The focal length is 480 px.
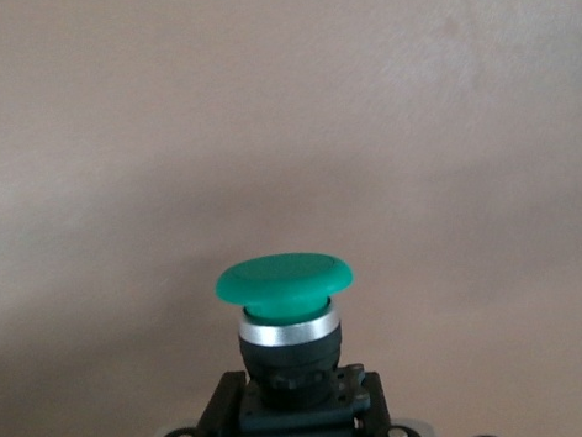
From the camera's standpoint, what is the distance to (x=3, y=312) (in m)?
0.288

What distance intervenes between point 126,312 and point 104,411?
0.215 ft

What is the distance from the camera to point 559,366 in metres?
0.276

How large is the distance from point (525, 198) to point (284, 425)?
197 millimetres

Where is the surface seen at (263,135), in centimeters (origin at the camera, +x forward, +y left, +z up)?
(26.1, 1.4, 4.5)

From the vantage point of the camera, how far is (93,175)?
270 millimetres

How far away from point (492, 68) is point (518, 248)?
102 mm

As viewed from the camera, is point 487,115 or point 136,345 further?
point 136,345

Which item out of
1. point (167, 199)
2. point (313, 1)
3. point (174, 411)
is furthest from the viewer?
point (174, 411)

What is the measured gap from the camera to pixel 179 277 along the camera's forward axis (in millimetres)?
278

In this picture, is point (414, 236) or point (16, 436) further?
point (16, 436)

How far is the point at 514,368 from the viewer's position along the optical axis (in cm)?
27.8

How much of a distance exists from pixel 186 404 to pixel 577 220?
0.255 meters

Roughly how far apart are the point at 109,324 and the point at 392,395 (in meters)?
0.174

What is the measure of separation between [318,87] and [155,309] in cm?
15.6

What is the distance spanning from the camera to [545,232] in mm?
261

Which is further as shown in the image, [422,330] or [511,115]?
[422,330]

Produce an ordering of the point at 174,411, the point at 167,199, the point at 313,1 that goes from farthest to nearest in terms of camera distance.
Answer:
the point at 174,411 → the point at 167,199 → the point at 313,1

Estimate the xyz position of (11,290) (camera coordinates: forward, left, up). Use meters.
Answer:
(0.285, 0.159, -0.041)

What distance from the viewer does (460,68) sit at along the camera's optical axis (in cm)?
24.7

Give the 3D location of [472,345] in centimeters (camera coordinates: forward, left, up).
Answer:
(27.6, -10.9, -7.6)

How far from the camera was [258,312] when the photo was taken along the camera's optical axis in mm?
130

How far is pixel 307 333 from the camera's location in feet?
0.415
